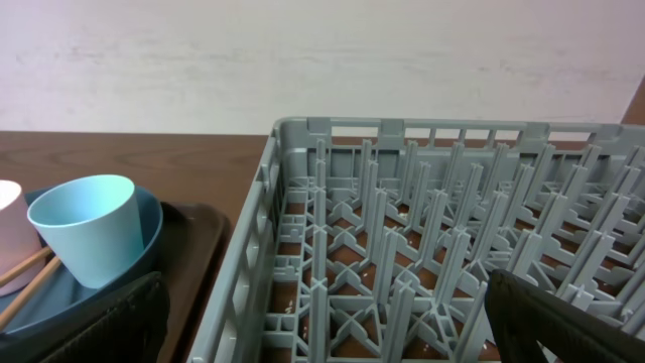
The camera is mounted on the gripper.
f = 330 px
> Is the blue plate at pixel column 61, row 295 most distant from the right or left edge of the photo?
Right
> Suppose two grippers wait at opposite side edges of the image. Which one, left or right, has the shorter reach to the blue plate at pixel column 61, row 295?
Left
